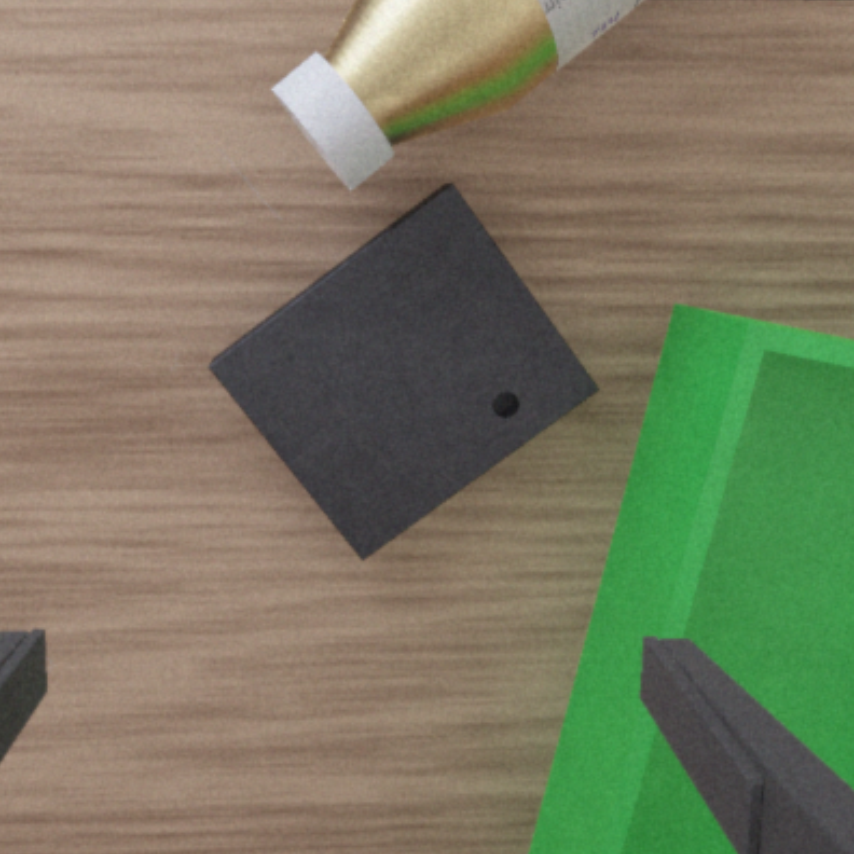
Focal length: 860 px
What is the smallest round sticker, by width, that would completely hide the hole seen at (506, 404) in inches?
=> 0.3
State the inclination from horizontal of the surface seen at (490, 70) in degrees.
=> 42
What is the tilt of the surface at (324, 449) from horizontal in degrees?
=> 0
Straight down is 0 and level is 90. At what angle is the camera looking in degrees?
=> 17
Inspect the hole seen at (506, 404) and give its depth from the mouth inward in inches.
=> 0.3
